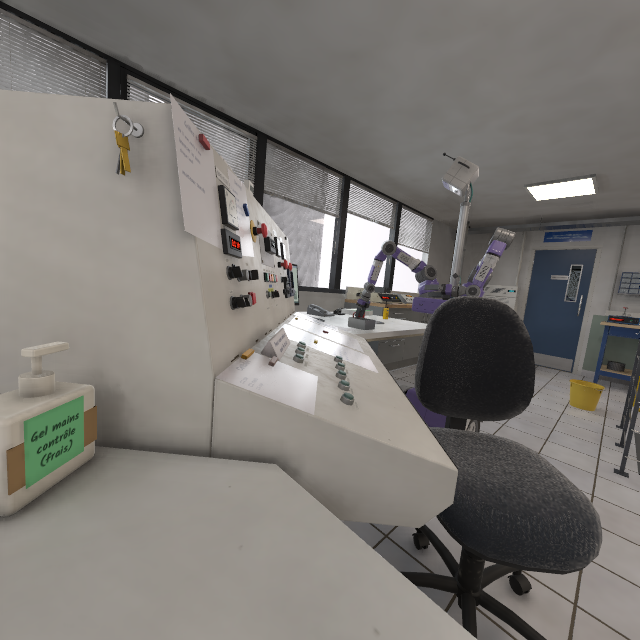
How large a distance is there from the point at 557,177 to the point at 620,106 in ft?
4.210

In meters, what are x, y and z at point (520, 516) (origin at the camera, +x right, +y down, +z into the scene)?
(0.498, 0.488, 0.720)

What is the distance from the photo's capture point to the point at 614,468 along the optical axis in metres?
1.961

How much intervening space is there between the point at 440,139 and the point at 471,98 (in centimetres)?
57.0

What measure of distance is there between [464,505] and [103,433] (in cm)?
82.0

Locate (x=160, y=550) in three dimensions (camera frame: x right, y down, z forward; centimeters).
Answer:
(-16.5, 23.8, 30.0)

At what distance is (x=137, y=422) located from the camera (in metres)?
0.477

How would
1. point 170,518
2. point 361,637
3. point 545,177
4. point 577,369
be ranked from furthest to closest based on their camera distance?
point 577,369, point 545,177, point 170,518, point 361,637

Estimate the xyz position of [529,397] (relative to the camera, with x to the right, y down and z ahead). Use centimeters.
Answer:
(73.7, 27.3, 102.1)

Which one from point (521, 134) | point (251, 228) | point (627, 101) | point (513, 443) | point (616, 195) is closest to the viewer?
point (251, 228)

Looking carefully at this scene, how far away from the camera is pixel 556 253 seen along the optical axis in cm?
484.9

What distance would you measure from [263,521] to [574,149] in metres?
3.627

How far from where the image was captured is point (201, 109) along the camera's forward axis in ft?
7.721

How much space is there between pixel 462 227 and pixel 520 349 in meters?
1.122

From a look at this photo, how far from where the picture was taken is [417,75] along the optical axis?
185.1 cm

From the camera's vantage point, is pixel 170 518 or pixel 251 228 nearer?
pixel 170 518

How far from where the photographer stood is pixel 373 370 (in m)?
0.946

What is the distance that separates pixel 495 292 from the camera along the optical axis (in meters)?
5.316

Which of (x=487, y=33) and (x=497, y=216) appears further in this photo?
(x=497, y=216)

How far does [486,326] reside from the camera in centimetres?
105.6

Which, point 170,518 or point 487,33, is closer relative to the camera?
point 170,518

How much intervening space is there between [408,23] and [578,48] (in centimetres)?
93.3

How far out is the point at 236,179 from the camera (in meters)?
0.685
